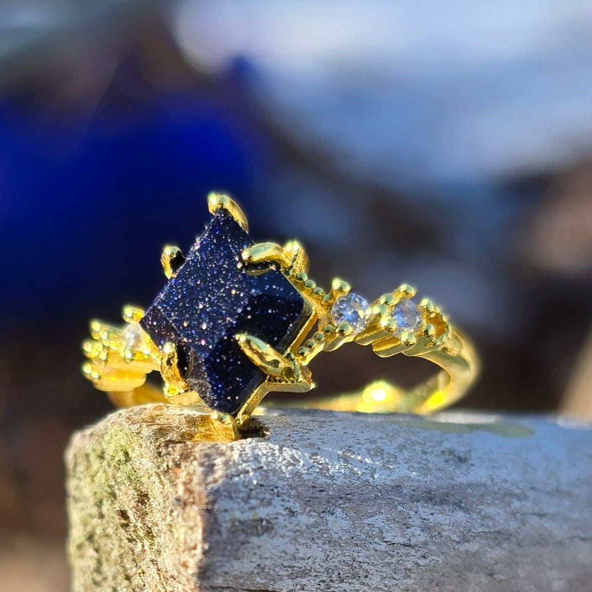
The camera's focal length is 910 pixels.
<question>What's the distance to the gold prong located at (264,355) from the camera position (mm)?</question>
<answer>44 mm</answer>
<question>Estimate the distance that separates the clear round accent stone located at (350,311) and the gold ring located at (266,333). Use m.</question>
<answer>0.005 m</answer>
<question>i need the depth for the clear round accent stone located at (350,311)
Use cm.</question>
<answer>4.8 cm</answer>
